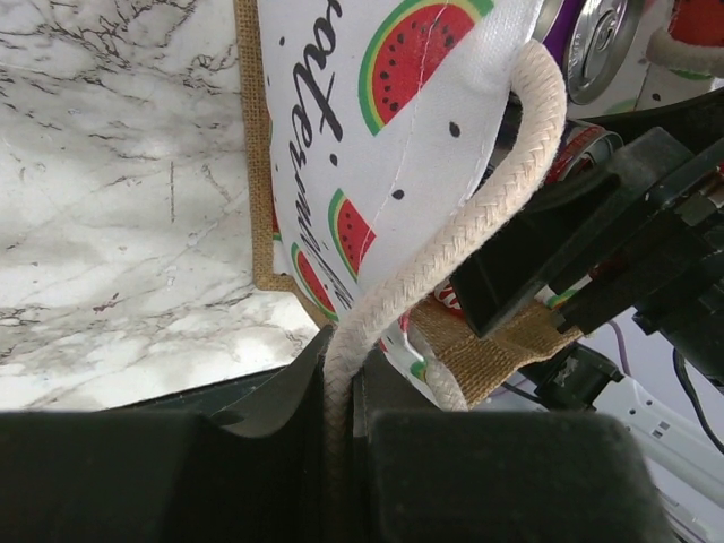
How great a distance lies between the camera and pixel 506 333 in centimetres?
24.1

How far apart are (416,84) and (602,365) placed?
18.84 inches

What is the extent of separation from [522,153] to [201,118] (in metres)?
0.17

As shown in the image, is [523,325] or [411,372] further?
[523,325]

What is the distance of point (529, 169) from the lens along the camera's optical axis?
90 millimetres

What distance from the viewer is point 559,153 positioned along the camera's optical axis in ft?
0.59

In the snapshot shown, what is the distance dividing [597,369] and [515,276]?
0.40m

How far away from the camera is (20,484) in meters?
0.03

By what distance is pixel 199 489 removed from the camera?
32mm

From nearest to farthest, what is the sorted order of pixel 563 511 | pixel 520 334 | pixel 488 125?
pixel 563 511 < pixel 488 125 < pixel 520 334

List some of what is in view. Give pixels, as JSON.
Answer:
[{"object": "white braided rope handle", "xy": [498, 192]}]

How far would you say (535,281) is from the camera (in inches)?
6.19

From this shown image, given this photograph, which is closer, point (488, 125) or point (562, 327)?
point (488, 125)

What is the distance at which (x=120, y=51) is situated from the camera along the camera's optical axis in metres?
0.18

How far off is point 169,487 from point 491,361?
19.8 centimetres

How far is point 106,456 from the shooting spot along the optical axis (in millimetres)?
32

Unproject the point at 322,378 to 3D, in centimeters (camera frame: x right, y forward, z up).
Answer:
(-0.9, 9.7, -2.2)

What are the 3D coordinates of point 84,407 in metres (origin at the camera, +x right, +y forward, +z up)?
(-0.163, 0.253, -0.075)
